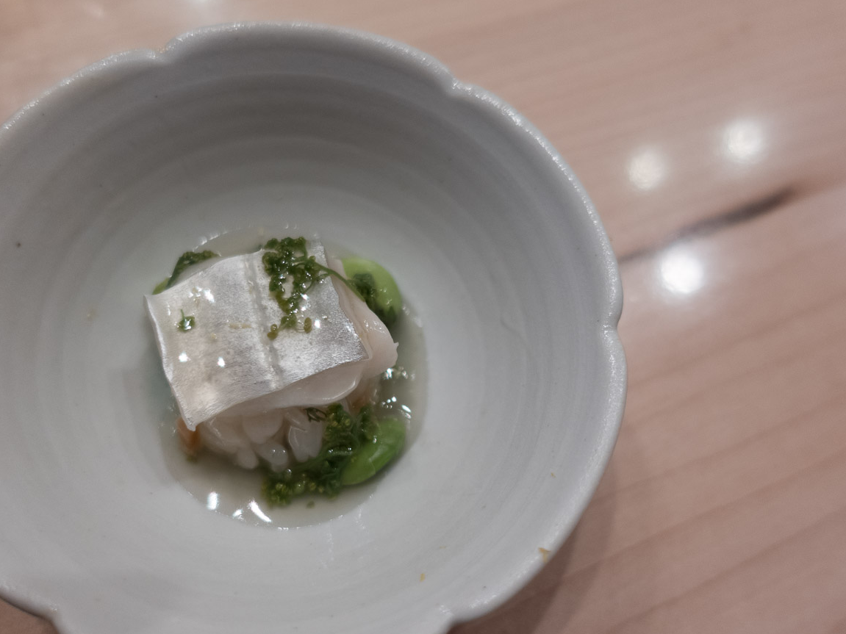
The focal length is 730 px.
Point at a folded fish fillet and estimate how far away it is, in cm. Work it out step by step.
Location: (247, 350)
Edges: (156, 336), (394, 352)
Size in pixels = √((394 - 156)² + (352 - 336)²) = 239 px
Actual size ≈ 4.5 cm
Distance from the camera = focal length × actual size / size in pixels = 730 × 4.5 / 239 = 13.7 cm
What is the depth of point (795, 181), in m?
0.17
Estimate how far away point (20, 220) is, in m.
0.12
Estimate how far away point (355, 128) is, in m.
0.14
